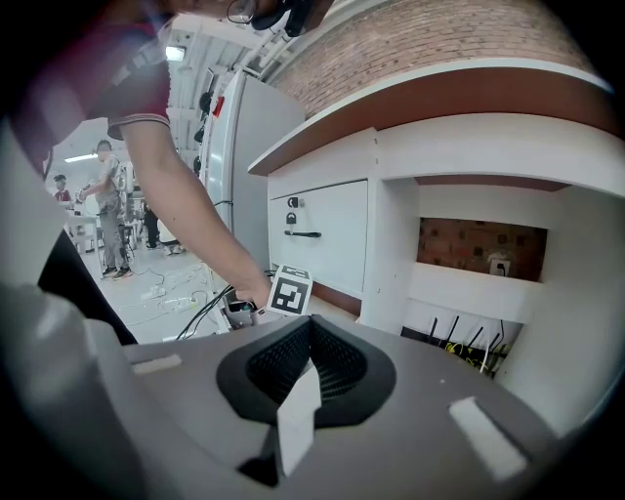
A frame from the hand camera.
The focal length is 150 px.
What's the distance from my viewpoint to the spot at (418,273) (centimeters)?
Approx. 48.8 cm
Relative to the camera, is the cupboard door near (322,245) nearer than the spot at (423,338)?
Yes
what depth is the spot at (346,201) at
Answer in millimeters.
Approx. 233 mm
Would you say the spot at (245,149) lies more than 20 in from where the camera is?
Yes
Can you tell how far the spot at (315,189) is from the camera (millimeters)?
Approx. 283 mm
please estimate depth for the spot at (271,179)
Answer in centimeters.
Approx. 39.5 cm
